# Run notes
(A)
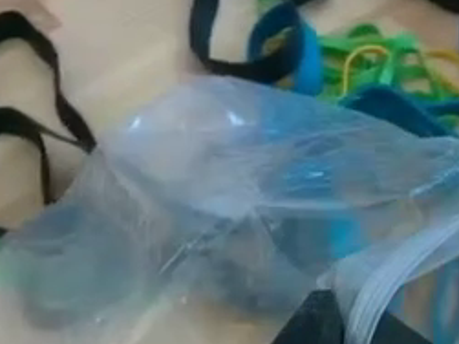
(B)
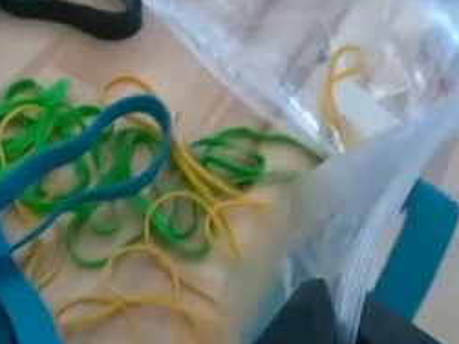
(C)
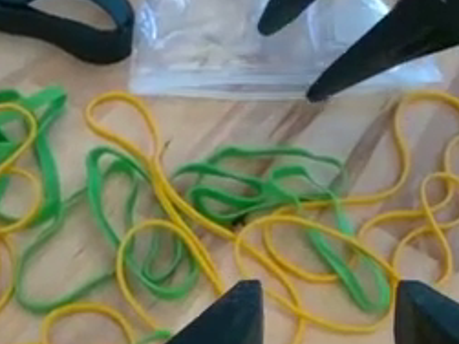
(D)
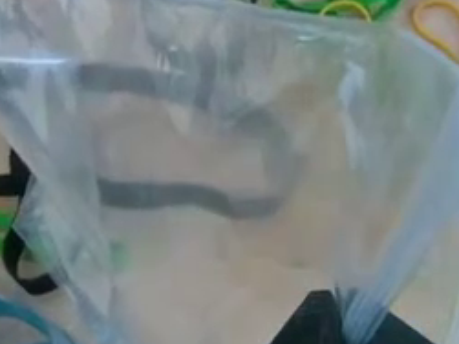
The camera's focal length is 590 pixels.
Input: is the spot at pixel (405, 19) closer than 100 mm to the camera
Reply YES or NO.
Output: NO
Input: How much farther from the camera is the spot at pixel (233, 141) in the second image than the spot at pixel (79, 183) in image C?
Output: 68 mm
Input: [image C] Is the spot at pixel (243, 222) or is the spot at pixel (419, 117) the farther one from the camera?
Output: The spot at pixel (419, 117)
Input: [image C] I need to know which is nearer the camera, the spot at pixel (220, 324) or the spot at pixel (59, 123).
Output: The spot at pixel (220, 324)
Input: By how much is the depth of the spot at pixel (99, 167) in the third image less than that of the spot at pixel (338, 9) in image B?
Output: 136 mm
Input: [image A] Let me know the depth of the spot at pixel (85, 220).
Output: 231 mm
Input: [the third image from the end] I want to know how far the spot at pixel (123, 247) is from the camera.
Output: 278 mm
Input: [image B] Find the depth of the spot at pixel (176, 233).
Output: 286 mm
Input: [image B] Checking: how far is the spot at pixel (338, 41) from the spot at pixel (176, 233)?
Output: 176 mm
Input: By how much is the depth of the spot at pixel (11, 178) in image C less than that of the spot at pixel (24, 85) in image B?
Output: 73 mm
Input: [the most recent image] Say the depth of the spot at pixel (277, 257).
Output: 239 mm
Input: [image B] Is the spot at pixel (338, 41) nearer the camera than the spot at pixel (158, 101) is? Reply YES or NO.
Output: NO
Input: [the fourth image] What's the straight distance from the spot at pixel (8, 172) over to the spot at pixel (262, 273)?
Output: 121 mm
